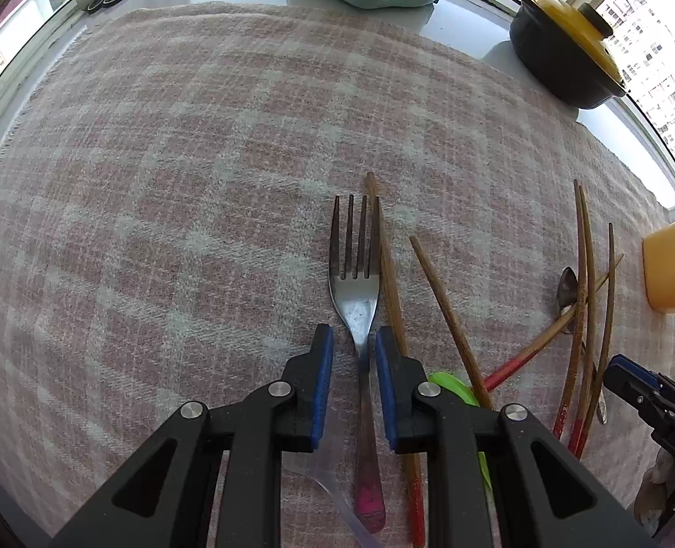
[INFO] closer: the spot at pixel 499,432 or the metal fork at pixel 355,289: spot at pixel 499,432
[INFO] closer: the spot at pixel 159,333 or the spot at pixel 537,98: spot at pixel 159,333
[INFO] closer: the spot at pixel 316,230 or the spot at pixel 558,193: spot at pixel 316,230
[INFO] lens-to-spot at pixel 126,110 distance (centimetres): 12.9
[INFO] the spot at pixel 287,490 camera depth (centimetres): 11.0
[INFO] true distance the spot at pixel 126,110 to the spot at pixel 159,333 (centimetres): 14.8
